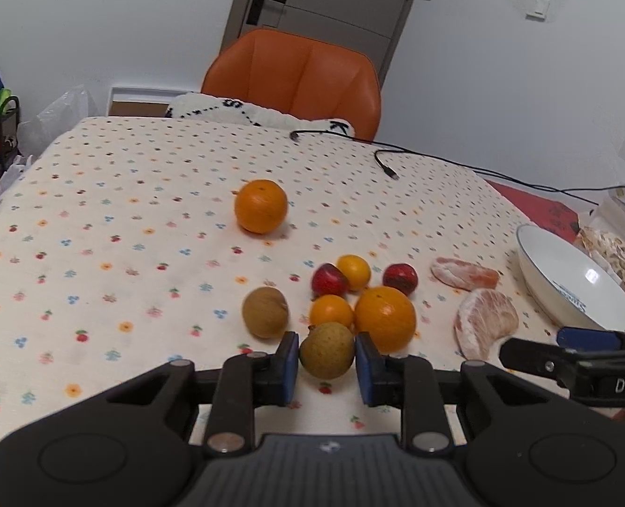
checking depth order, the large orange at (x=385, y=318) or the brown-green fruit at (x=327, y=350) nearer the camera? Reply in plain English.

The brown-green fruit, by the look of it.

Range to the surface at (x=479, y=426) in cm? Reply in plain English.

7 cm, roughly.

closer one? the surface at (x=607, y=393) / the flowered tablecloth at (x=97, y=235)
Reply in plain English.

Closer: the surface at (x=607, y=393)

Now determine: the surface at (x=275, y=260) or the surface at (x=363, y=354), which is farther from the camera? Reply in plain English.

The surface at (x=275, y=260) lies farther out.

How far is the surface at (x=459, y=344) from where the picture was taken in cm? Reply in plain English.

Roughly 22 cm.

